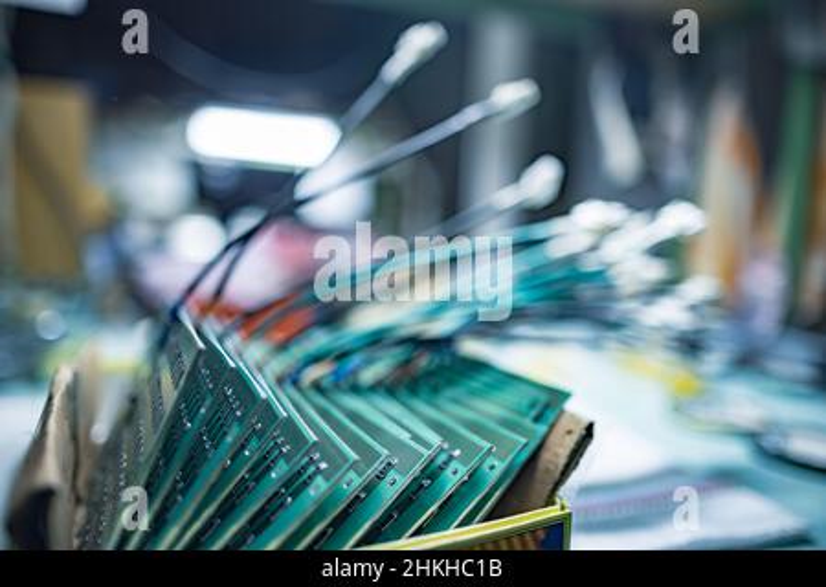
[INFO] the bright light source @ (261, 136) depth (from camera) (feet): 6.0
